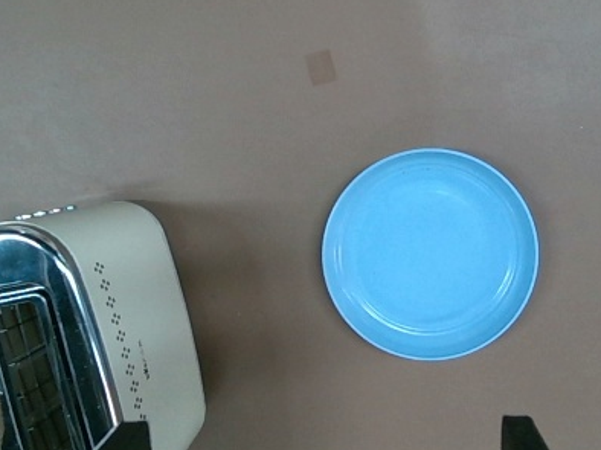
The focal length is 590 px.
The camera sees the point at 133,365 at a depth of 463 mm.
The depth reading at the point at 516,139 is 531 mm.
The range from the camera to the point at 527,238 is 524 mm.
